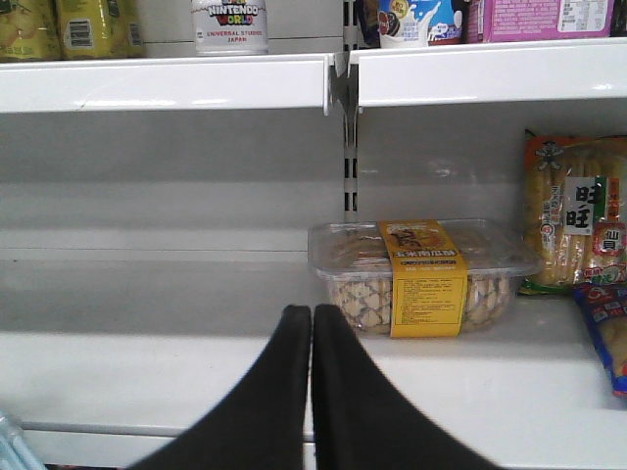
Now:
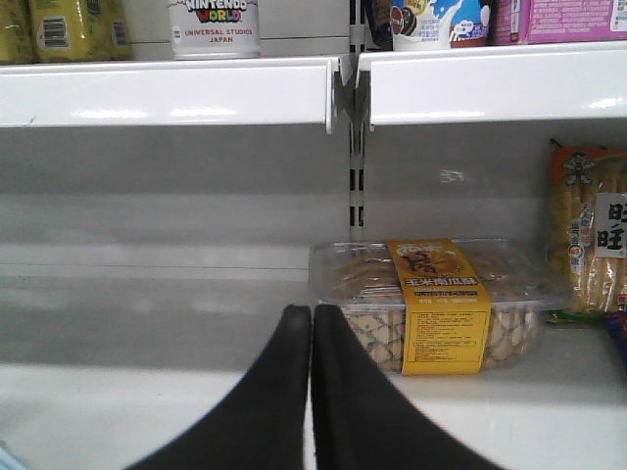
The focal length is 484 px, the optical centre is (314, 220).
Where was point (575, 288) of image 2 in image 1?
[547, 262]
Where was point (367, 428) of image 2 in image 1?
on the gripper
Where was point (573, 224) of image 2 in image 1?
[545, 205]
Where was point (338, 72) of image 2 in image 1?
[333, 66]
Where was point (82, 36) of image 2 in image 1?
[105, 37]
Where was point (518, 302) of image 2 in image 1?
[491, 269]
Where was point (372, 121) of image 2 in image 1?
[361, 104]
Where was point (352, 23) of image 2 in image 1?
[345, 24]
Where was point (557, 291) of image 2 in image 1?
[527, 260]
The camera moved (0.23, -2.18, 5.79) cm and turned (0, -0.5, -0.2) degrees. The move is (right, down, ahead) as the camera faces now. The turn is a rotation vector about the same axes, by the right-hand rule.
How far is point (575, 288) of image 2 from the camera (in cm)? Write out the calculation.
In image 1: (547, 262)
Lens distortion: small
Corrected for the turn = (547, 262) rotated by (0, 0.5, 0.2) degrees = (552, 263)
Parallax in y = 263 - 288 = -25 px
Pixels from centre = 263 - 220 = 43 px
Depth = (focal length * move down - pixels from centre * move ahead) / parallax = (484 * (-2.18) - 43 * 5.79) / (-25) = (-1055.12 - 248.97) / (-25) = -1304.09 / (-25) = 52.2 cm
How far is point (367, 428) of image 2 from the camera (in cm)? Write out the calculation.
In image 1: it moves with the camera, so can't triangulate
Depth ≈ 6.8 cm
